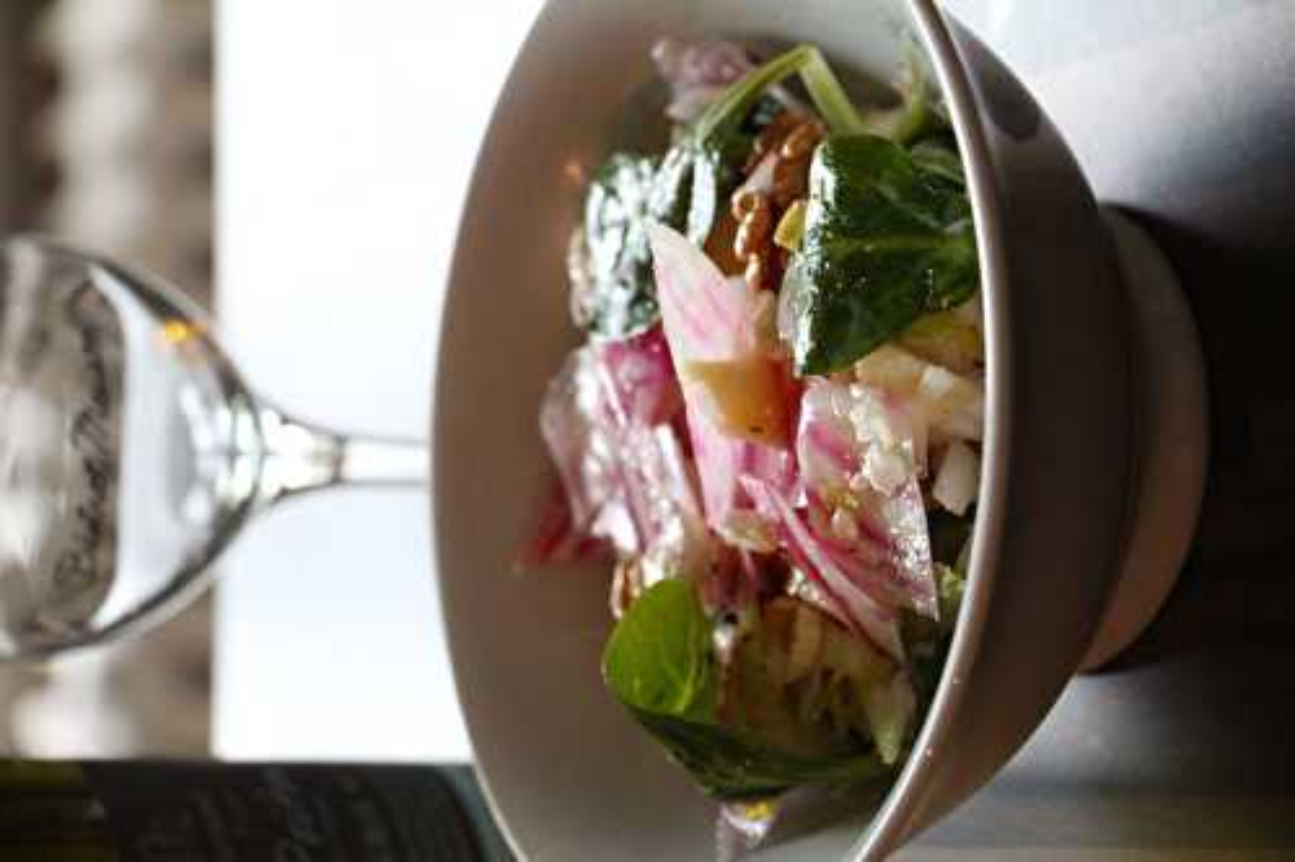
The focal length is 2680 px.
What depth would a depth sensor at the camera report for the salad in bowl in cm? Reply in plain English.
The camera's distance to the salad in bowl comes out to 39.7 cm.

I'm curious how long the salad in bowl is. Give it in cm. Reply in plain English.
The physical length of the salad in bowl comes to roughly 11.5 cm.

